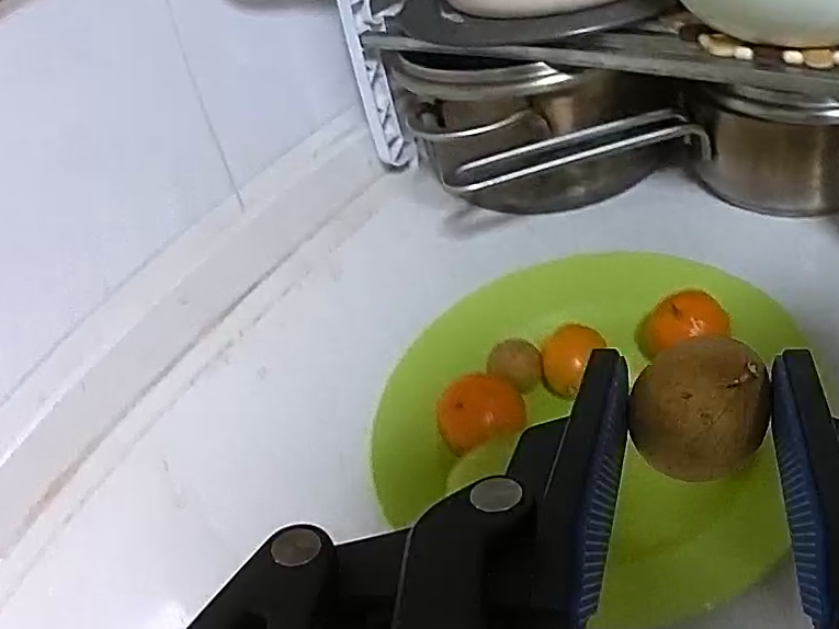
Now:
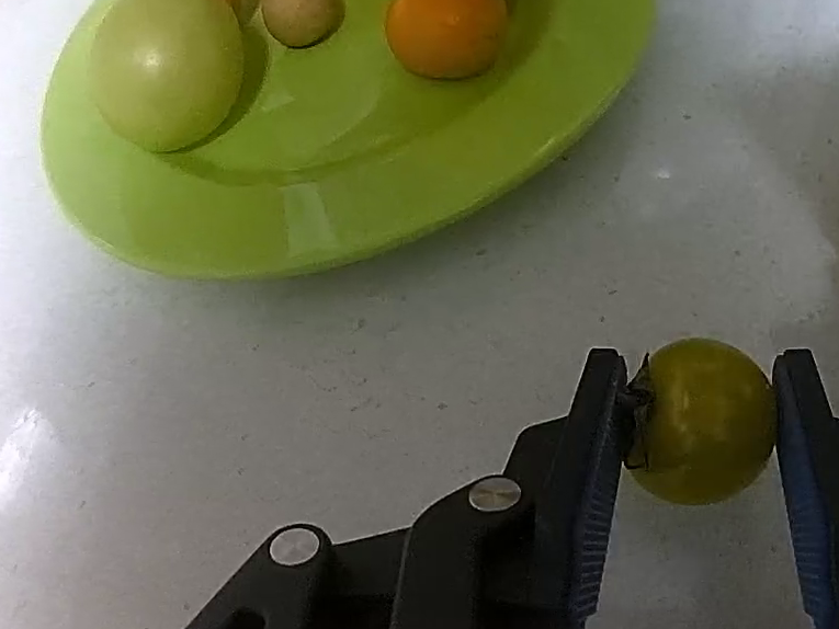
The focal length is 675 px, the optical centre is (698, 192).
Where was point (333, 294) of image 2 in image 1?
[677, 624]
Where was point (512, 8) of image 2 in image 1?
hidden
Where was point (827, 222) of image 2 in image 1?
out of view
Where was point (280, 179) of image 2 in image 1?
[617, 558]
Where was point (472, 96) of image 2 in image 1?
[727, 482]
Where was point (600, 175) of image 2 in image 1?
hidden
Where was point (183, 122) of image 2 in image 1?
hidden
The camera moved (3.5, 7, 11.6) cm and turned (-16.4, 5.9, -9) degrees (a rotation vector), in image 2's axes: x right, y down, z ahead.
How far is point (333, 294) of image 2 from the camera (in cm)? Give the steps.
Match in image 1: (677, 624)
Lens distortion: too large to triangulate
Depth by eye ≈ 14.7 cm
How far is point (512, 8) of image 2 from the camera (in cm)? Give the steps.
Match in image 1: hidden, so can't triangulate
Depth by eye ≈ 21.1 cm
